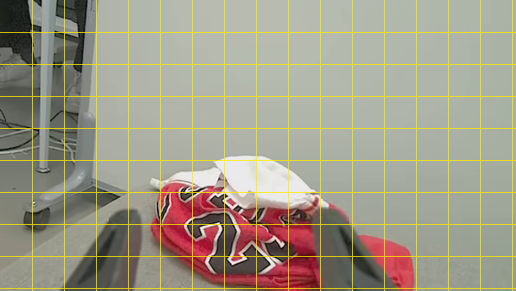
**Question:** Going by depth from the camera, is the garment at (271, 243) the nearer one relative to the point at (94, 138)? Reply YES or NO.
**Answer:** YES

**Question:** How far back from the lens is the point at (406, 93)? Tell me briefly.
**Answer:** Looks like 0.828 m.

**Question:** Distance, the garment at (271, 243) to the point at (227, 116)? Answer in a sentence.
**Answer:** I get 0.640 m.

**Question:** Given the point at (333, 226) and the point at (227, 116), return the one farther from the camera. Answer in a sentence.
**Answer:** My answer is the point at (227, 116).

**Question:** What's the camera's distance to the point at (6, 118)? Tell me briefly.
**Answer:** Around 1.636 m.

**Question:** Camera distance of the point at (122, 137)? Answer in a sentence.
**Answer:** I'd say 1.051 m.

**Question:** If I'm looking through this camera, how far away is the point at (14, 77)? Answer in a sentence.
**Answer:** The depth is 1.970 m.

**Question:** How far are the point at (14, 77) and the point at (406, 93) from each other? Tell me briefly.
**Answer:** ~1.815 m

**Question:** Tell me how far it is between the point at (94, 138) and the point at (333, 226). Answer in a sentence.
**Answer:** The distance is about 1.072 m.

